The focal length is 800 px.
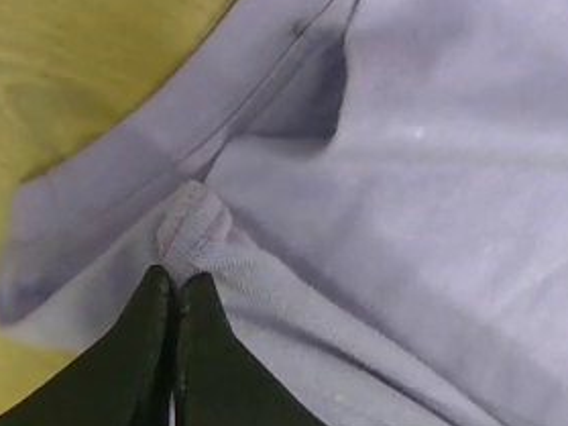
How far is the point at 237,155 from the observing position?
8.20 inches

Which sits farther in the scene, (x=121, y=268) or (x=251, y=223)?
(x=251, y=223)

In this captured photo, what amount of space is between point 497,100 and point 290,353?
8.5 centimetres

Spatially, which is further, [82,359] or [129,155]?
[129,155]

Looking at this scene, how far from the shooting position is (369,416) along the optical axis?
230 mm

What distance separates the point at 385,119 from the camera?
7.37 inches

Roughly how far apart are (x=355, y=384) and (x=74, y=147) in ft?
0.331

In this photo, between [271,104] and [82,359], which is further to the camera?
[271,104]

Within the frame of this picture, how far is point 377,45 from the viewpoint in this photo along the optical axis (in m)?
0.194

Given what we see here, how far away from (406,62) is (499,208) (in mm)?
57

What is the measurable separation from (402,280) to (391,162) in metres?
0.036

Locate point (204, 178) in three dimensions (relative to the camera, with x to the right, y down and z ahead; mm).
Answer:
(-21, -9, 209)

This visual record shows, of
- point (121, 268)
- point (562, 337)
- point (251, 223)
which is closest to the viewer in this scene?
point (121, 268)

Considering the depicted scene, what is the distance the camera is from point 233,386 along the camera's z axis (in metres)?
0.090

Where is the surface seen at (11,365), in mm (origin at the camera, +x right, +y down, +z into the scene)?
(-76, 43, 218)

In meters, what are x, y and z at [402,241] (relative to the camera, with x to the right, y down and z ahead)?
(0.032, 0.008, 0.224)

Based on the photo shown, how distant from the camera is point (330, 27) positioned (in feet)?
0.668

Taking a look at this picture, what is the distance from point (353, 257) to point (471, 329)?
1.66 inches

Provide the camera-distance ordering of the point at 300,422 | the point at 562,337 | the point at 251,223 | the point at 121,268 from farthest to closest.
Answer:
1. the point at 562,337
2. the point at 251,223
3. the point at 121,268
4. the point at 300,422

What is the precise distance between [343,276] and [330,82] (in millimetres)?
54

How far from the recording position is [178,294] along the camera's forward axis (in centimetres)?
13.0

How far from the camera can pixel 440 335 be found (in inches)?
9.23

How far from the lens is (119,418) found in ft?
0.259
